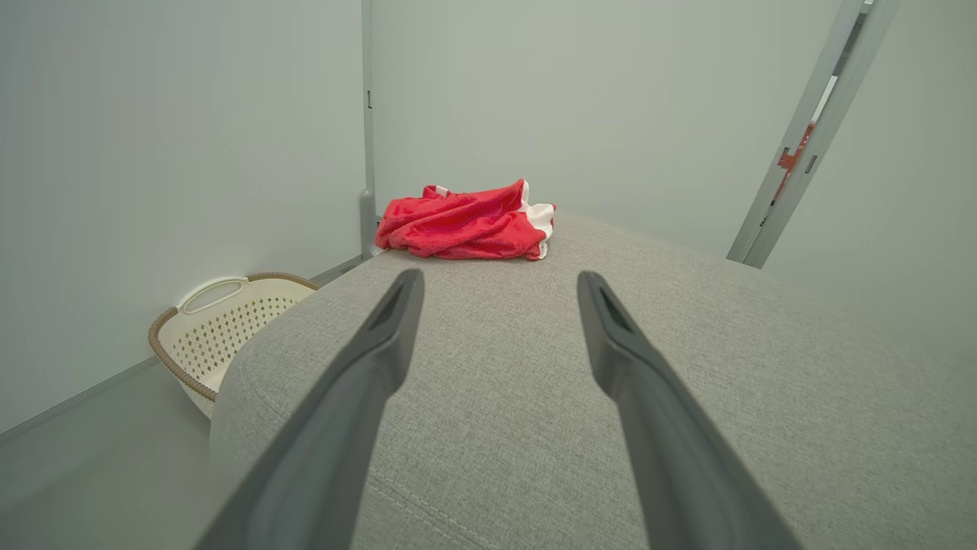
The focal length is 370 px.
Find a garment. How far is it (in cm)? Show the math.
Location: (483, 224)
Endpoints: (383, 217), (553, 219)
Apparent span = √((553 - 383)² + (219 - 217)²) = 170 px
Real span ≈ 20.2 cm
Distance = focal length × real span / apparent span = 370 × 20.2 / 170 = 44.0 cm
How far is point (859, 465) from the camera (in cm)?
23.9
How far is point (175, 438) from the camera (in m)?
0.57
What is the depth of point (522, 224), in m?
0.43
